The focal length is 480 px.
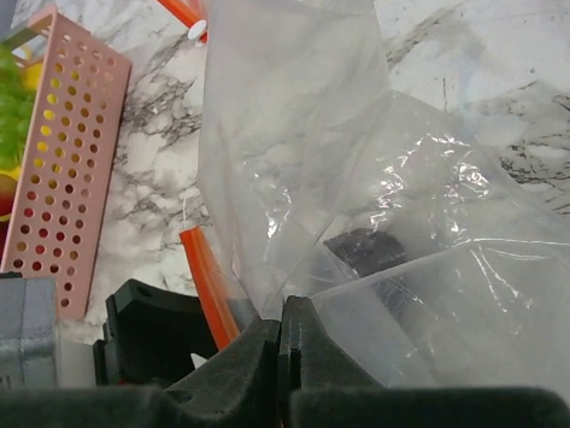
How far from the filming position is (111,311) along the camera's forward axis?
8.97 inches

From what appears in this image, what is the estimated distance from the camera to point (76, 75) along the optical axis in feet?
1.501

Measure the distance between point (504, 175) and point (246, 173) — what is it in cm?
15.0

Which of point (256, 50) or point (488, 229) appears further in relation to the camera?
point (256, 50)

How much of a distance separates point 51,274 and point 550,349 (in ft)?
1.315

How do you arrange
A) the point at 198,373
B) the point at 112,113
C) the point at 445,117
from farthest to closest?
the point at 112,113 → the point at 445,117 → the point at 198,373

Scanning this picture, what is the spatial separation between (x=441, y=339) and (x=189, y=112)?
28.9cm

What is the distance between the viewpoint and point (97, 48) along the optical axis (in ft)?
1.551

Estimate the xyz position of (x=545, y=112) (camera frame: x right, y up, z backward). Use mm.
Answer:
(128, 50, -228)

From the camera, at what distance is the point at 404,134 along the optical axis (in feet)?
0.903

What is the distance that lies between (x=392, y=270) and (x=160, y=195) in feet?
0.782

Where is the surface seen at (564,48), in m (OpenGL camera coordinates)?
(0.137, 0.081, -0.230)

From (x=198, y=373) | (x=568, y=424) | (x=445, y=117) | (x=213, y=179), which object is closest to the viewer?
(x=568, y=424)

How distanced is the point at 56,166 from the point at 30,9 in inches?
17.44

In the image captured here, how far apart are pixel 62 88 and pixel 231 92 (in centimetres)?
20.7

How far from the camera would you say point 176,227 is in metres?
0.398

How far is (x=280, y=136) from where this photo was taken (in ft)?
1.018

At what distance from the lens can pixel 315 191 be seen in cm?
29.3

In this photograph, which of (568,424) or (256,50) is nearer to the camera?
(568,424)

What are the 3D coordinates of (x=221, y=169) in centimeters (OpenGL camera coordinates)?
(-4.1, 2.8, -31.0)

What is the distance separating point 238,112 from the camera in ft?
1.041

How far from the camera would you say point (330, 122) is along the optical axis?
305 mm
